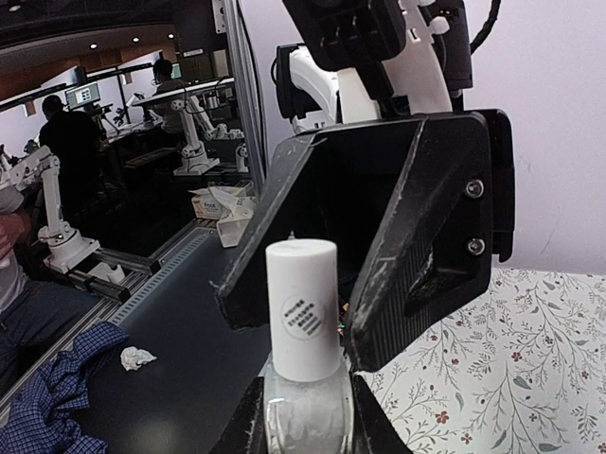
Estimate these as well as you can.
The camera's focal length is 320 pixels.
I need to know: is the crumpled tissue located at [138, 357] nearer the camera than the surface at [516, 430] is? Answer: no
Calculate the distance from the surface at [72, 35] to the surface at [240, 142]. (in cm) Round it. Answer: Roughly 465 cm.
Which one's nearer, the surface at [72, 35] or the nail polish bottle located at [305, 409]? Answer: Looks like the nail polish bottle located at [305, 409].
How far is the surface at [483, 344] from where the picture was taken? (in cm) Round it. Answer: Close to 43 cm.
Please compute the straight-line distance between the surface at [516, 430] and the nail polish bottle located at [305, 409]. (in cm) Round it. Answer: Close to 43 cm.
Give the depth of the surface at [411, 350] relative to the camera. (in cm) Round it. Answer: Roughly 45 cm.
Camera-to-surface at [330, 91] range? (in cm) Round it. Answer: Looks like 36 cm.
